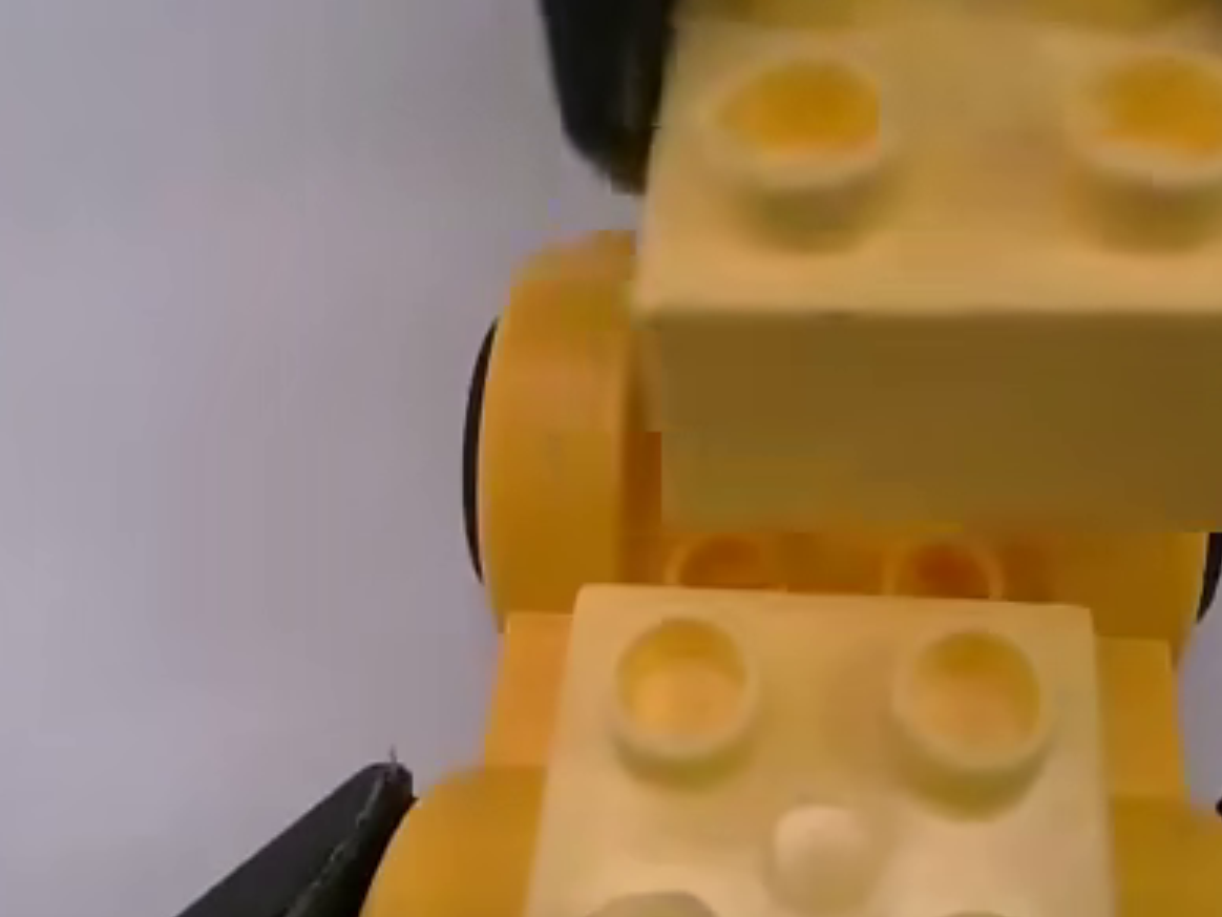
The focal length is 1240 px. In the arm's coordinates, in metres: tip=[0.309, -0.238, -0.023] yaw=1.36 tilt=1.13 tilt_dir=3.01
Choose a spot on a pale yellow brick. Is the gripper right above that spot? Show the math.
Pale yellow brick: at (826, 713)
Spot straight below the gripper: (795, 839)
Gap right in the picture ≈ 0.006 m
Gap up in the picture ≈ -0.002 m
Picture right, in the arm's axes = (cos(yaw), sin(yaw)) = (cos(1.36), sin(1.36)) = (0.209, 0.978)
Picture up, in the arm's axes = (-sin(yaw), cos(yaw)) = (-0.978, 0.209)
Move = gap right × picture right + gap up × picture up = 0.006 × (0.209, 0.978) + (-0.002) × (-0.978, 0.209) = (0.003, 0.005) m
New position = tip + move = (0.309, -0.238) + (0.003, 0.005) = (0.312, -0.233) m
Distance to move = √(0.003² + 0.005²) = 0.006 m
Lined up (within 0.02 m)? 0.006 < 0.02, so yes
